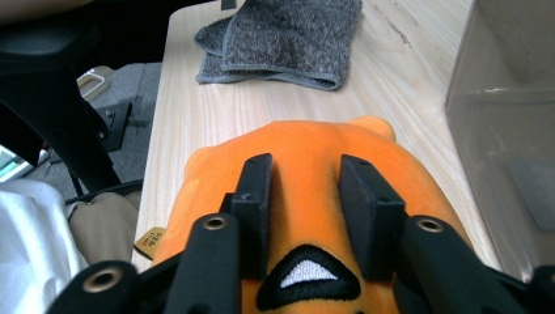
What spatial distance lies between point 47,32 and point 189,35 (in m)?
0.144

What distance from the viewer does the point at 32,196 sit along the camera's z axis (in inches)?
11.70

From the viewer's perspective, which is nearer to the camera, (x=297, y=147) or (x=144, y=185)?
(x=297, y=147)

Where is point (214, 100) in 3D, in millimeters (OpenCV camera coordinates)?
(-61, -55, 275)

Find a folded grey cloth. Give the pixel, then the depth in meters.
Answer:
[288,39], 0.262 meters

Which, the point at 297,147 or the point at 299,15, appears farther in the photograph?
the point at 299,15

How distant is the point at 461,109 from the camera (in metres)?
0.198

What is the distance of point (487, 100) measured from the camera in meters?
0.163

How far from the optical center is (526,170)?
5.11 inches

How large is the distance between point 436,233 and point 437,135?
17.4cm

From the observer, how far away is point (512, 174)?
141 millimetres

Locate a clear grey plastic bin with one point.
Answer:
(504, 131)

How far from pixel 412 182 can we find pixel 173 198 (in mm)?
165

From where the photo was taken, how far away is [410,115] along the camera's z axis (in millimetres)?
230

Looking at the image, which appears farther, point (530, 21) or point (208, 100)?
point (208, 100)

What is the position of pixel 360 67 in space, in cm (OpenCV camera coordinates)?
(8.1, -8.7, 27.7)

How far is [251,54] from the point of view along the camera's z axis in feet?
0.858

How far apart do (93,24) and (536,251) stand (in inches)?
15.99

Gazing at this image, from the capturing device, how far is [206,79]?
0.945 ft
